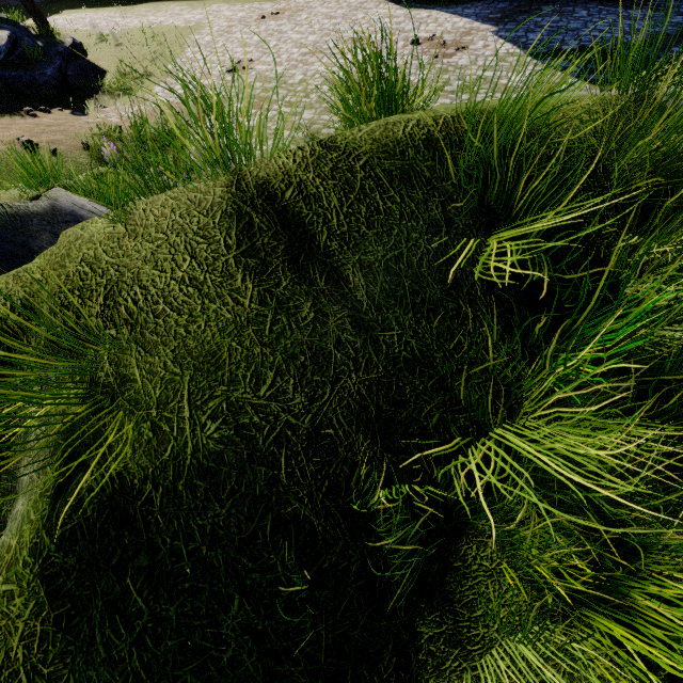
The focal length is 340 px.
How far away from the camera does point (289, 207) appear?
200 centimetres

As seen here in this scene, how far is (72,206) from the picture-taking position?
168 inches

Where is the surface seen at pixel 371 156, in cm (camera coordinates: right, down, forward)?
(20, -120, 221)

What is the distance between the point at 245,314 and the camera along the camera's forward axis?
1745 mm

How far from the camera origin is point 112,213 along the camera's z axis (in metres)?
2.13

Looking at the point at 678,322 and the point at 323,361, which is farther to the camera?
the point at 678,322

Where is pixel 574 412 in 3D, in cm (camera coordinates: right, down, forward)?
(140, 43, 205)

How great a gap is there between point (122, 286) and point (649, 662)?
3133 mm

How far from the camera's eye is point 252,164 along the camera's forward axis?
2061mm

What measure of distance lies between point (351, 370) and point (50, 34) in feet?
66.2

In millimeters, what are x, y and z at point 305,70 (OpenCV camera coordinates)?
(-1290, -9760, 12320)

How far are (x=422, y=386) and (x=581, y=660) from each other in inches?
53.9

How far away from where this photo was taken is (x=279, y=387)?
1657 mm

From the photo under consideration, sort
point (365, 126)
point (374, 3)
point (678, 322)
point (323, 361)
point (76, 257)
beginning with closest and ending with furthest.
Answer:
point (323, 361) < point (76, 257) < point (365, 126) < point (678, 322) < point (374, 3)

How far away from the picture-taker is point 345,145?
219cm

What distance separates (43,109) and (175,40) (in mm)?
8761

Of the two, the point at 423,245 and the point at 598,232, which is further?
the point at 598,232

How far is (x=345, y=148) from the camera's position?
85.9 inches

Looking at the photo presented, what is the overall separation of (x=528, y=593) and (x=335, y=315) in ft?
5.62

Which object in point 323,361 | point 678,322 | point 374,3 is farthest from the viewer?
point 374,3

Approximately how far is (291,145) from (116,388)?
32.9 feet

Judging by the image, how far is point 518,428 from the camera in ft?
6.60

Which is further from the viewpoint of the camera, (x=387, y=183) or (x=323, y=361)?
(x=387, y=183)
